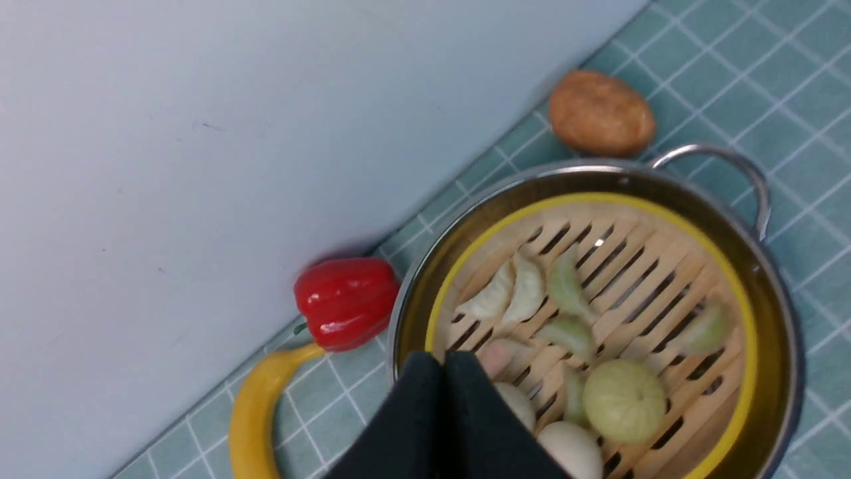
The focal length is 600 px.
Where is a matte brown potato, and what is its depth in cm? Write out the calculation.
Position in the image: (601, 114)
Endpoints: (551, 99), (654, 133)
Size in pixels = √((654 - 551)² + (133 - 99)²) = 108 px
Actual size ≈ 8.7 cm
Depth = focal length × actual size / size in pixels = 600 × 8.7 / 108 = 48.3 cm
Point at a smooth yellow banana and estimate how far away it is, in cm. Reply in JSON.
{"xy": [252, 454], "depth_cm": 50.4}
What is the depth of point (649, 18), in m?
0.53
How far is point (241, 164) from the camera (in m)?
0.38
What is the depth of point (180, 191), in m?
0.36
